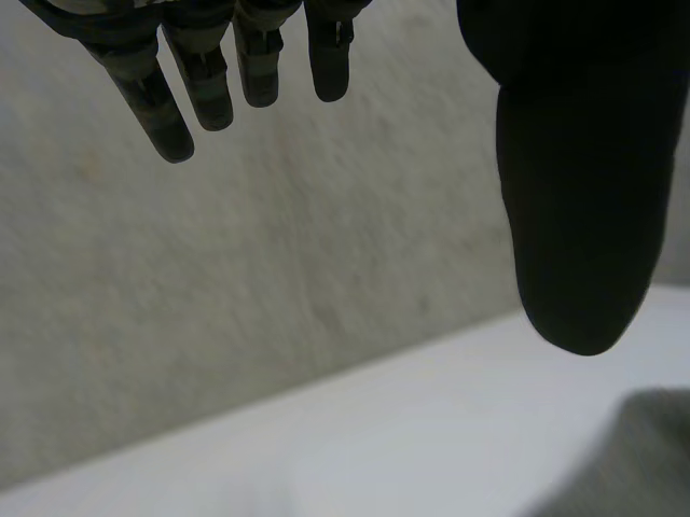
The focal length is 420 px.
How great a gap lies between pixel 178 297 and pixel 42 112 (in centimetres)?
30.7

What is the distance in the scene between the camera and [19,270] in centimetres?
56.5

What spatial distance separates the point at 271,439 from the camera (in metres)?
0.553

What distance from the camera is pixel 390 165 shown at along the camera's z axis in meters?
0.732

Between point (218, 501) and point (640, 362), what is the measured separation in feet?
1.753

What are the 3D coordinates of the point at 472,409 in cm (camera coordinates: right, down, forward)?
(15.3, 17.9, 51.1)

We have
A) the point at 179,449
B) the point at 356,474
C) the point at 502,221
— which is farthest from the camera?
the point at 502,221

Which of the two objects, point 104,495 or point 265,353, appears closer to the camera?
point 104,495

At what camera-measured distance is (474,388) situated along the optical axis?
0.564m

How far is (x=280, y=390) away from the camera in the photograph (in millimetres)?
690

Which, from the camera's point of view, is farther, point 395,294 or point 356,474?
point 395,294

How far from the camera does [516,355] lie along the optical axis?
0.634 metres

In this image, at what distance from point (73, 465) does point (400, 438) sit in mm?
470

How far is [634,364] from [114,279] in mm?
708

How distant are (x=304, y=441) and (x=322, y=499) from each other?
122 millimetres

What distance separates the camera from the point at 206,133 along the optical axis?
631mm

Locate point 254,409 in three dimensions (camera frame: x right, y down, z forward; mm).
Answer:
(-141, 229, 653)

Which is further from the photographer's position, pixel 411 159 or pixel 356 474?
pixel 411 159

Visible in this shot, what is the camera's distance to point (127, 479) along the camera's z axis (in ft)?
1.741

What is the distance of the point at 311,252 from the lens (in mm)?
695

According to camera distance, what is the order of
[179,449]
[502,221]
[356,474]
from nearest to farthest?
[356,474], [179,449], [502,221]

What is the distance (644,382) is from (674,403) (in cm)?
4.4

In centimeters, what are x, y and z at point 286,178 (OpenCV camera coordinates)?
(-9.5, -13.4, 67.5)
